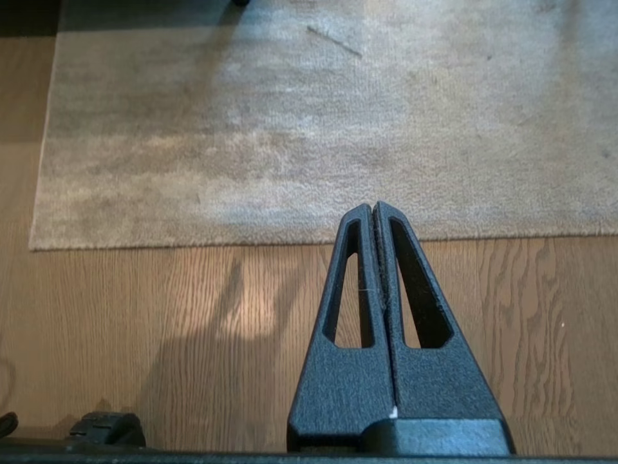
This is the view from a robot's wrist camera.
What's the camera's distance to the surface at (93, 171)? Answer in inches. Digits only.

28.7

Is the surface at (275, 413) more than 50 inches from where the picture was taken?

No

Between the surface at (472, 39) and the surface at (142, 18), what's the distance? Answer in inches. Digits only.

23.5

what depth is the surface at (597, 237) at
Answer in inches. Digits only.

24.7

